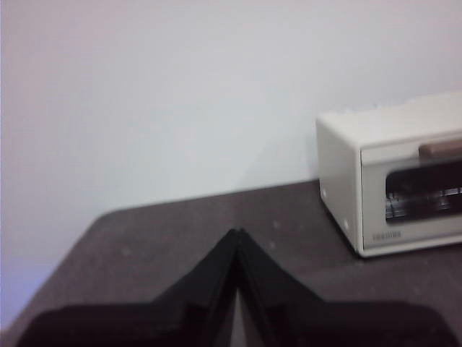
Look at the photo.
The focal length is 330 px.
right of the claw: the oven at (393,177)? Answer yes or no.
yes
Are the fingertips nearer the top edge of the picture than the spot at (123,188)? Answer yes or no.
no
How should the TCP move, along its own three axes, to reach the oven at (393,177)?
right 213 mm, down 90 mm, forward 313 mm
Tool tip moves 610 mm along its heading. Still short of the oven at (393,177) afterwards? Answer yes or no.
no
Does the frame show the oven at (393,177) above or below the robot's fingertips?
above
